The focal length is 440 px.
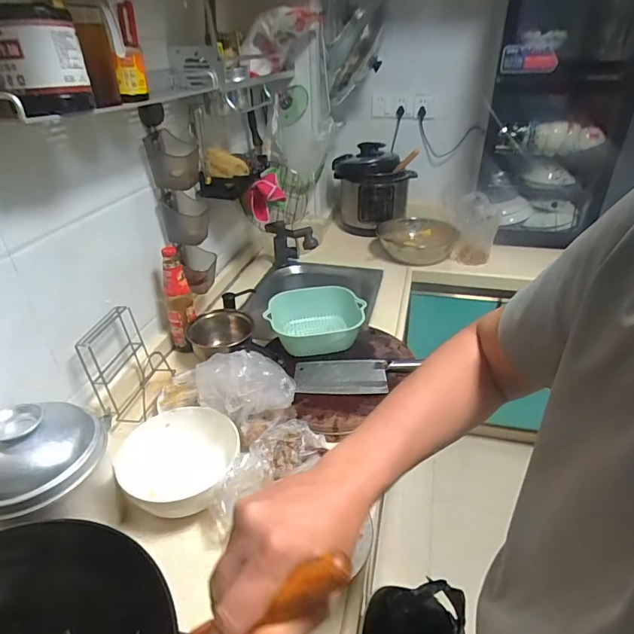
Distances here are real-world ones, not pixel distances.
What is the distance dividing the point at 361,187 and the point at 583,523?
5.064ft

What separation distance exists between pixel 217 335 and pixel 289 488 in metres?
0.883

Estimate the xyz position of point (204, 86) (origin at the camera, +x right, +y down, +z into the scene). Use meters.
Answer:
(-0.267, -0.548, 1.033)

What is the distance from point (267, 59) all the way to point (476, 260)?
97.4 centimetres

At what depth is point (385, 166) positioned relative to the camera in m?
1.720

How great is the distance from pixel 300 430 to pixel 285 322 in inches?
15.23

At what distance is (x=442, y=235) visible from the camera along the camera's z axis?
5.242ft

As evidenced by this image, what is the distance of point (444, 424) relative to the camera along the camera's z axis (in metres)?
0.404

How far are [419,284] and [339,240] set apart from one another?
38.2 centimetres

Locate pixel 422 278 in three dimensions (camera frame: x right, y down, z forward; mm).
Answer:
(374, -138, 1550)

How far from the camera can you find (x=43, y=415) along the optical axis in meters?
0.637

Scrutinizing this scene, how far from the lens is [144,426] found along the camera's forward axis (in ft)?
2.686

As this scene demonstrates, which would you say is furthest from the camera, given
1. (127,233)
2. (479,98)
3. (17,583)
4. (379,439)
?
(479,98)

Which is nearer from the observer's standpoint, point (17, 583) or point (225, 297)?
point (17, 583)

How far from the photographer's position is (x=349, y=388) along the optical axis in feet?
3.059

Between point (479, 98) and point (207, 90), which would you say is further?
point (479, 98)

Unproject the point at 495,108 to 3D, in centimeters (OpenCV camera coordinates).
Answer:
(61.8, -71.9, 150.3)

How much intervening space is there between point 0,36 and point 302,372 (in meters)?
0.751

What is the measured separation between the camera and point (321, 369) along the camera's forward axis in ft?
3.238

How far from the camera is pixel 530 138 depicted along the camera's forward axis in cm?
160.1

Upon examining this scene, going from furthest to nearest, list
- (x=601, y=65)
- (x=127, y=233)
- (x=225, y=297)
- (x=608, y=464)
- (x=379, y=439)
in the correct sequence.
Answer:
1. (x=601, y=65)
2. (x=225, y=297)
3. (x=127, y=233)
4. (x=379, y=439)
5. (x=608, y=464)

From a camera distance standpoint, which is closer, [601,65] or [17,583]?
[17,583]

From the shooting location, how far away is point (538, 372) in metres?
0.386
